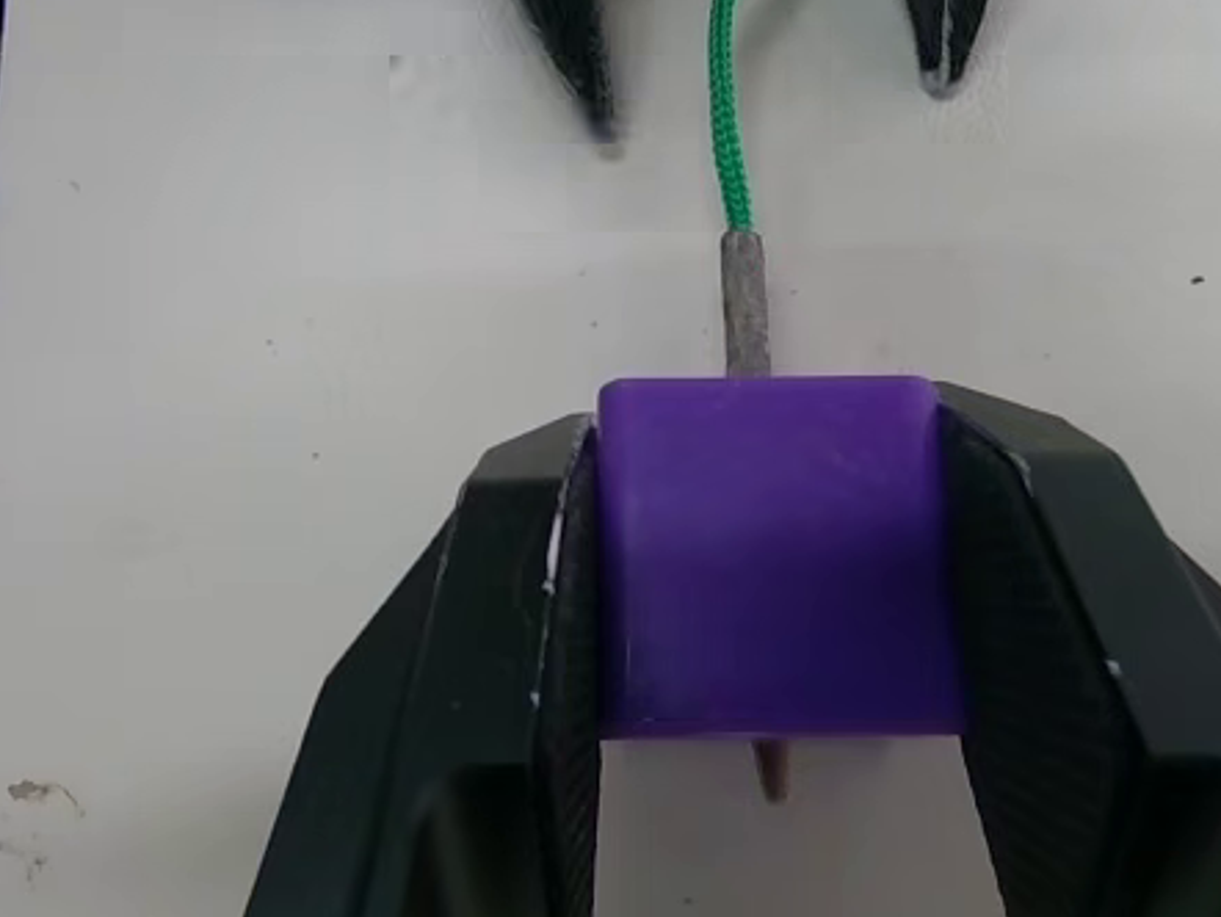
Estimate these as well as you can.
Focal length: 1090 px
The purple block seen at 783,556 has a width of 0.03 meters.
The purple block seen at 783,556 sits 0.08 meters from the camera.
